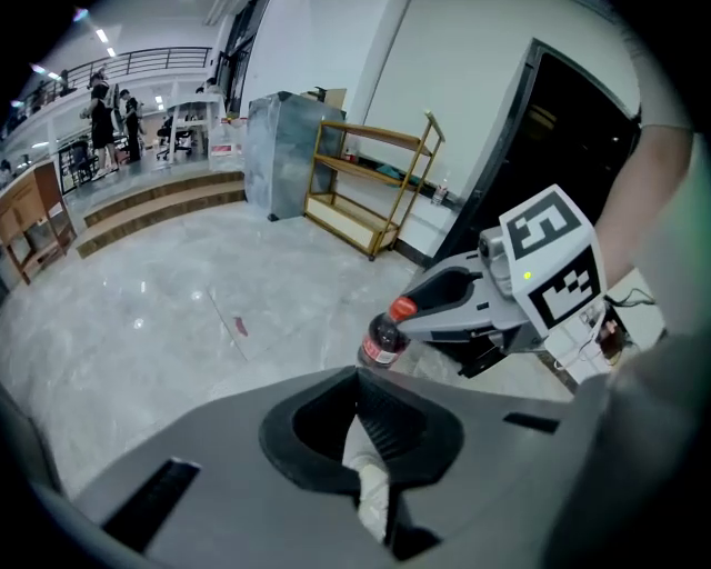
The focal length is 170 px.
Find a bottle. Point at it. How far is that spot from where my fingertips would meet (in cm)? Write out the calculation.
Where the fingertips would meet: at (366, 361), depth ≈ 11.0 cm
Bottle: at (383, 345), depth ≈ 19.3 cm
Forward = object depth - fingertip depth = 19.3 - 11.0 = 8.3 cm
Right of the fingertips ≈ 2.7 cm
Down from the fingertips ≈ 2.0 cm
Total distance = √(forward² + right² + down²) = √(8.3² + 2.7² + 2.0²) = 9.0 cm
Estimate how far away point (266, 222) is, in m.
1.050
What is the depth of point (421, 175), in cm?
100.6
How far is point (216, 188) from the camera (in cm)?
111.6
